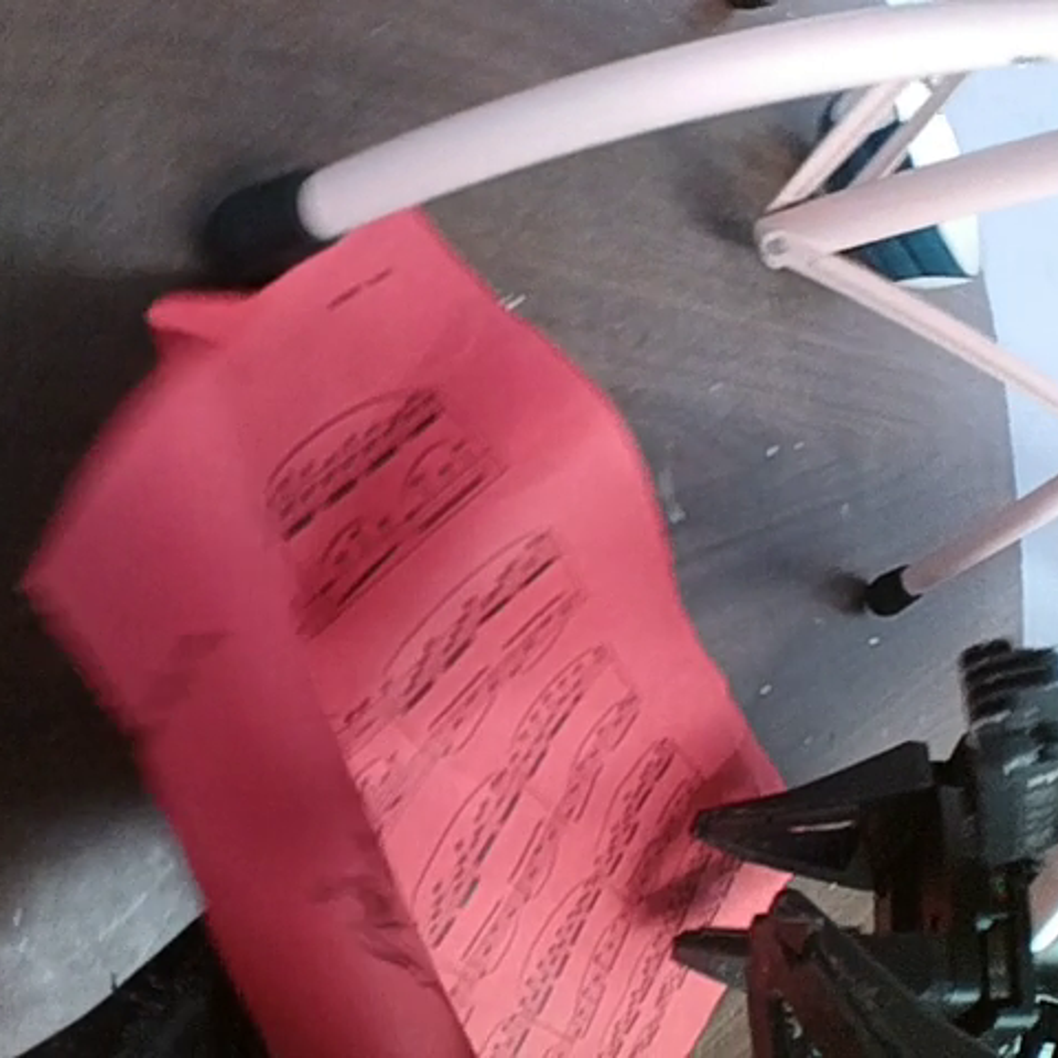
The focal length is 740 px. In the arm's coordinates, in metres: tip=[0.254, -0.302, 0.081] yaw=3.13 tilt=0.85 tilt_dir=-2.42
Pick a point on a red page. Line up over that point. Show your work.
Red page: at (351, 571)
Spot straight below the gripper: (297, 823)
Error right in the image ≈ 0.011 m
Error up in the image ≈ 0.054 m
Image right, in the arm's axes = (cos(yaw), sin(yaw)) = (cos(3.13), sin(3.13)) = (-1.000, 0.012)
Image up, in the arm's axes = (-sin(yaw), cos(yaw)) = (-0.012, -1.000)
Move = error right × image right + error up × image up = 0.011 × (-1.000, 0.012) + 0.054 × (-0.012, -1.000) = (-0.012, -0.054) m
Target = tip + move = (0.254, -0.302) + (-0.012, -0.054) = (0.242, -0.356) m
Distance to move = √((-0.012)² + (-0.054)²) = 0.055 m
Lined up before the move (within 0.02 m)? 0.055 ≥ 0.02, so no
